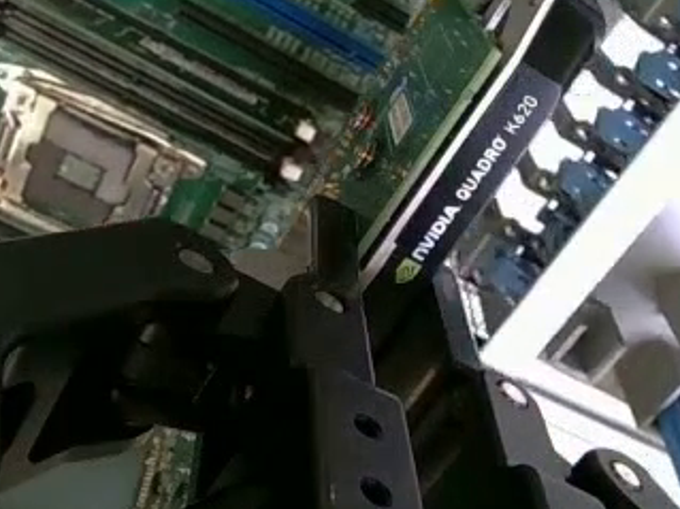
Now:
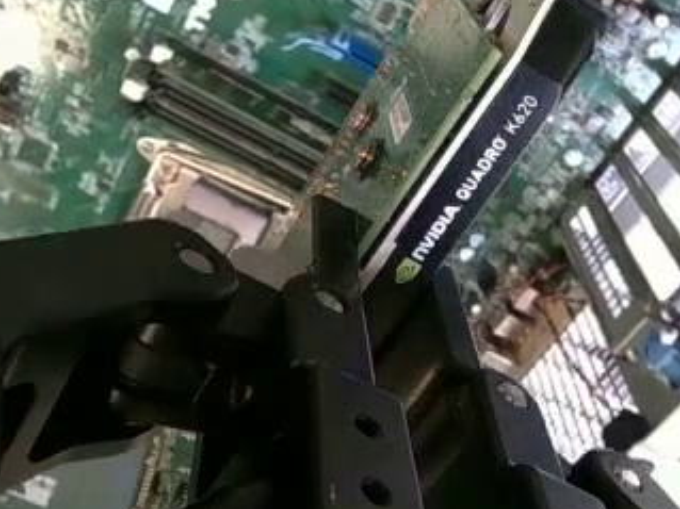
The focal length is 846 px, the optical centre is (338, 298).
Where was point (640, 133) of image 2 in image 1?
hidden
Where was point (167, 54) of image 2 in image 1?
out of view
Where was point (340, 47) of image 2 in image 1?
out of view
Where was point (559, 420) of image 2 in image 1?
hidden
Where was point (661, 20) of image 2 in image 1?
out of view
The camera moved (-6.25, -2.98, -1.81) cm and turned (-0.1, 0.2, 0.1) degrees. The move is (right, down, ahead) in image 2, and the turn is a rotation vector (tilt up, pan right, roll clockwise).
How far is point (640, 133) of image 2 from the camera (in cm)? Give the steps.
Same point in image 1: hidden, so can't triangulate
Estimated depth ≈ 37.6 cm
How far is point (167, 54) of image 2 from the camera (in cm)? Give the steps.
Same point in image 1: out of view, so can't triangulate
Estimated depth ≈ 36.2 cm
